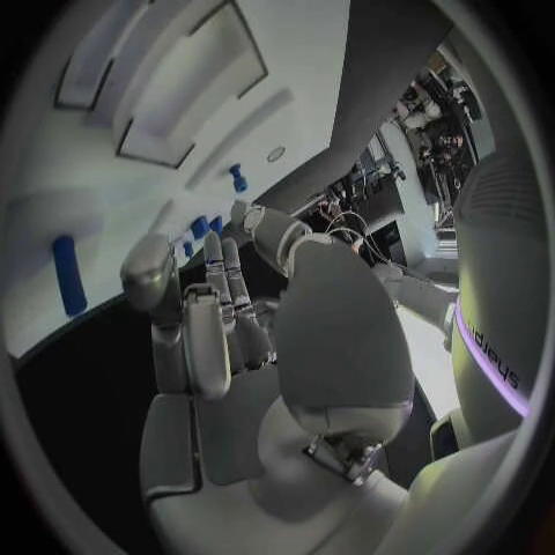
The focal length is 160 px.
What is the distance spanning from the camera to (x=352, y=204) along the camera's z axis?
2.505 feet

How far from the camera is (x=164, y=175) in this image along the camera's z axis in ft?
0.292

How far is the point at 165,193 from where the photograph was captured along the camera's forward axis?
4.21 inches

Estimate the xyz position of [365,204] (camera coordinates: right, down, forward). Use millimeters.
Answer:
(913, -578, 1329)

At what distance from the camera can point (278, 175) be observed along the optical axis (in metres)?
0.225

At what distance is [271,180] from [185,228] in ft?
0.470

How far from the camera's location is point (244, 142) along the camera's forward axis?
11.0 centimetres

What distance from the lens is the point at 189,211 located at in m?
0.155

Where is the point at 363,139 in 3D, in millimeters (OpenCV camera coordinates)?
(198, -243, 259)

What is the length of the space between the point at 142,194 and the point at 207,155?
57 mm

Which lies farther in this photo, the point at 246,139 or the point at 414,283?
the point at 414,283

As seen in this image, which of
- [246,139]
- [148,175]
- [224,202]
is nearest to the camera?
[148,175]

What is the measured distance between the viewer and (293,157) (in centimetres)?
19.7

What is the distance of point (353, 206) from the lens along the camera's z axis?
30.22 inches

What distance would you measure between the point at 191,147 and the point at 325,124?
164mm

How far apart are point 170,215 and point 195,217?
0.042 m

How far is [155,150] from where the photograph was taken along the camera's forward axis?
0.174ft

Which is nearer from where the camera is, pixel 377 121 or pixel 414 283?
pixel 377 121

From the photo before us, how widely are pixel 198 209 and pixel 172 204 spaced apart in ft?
0.139

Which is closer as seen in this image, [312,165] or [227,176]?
[227,176]

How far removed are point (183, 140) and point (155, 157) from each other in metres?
0.016

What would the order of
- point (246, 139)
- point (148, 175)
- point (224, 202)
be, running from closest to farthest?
point (148, 175) < point (246, 139) < point (224, 202)

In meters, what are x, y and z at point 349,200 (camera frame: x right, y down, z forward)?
(0.416, -0.335, 0.760)
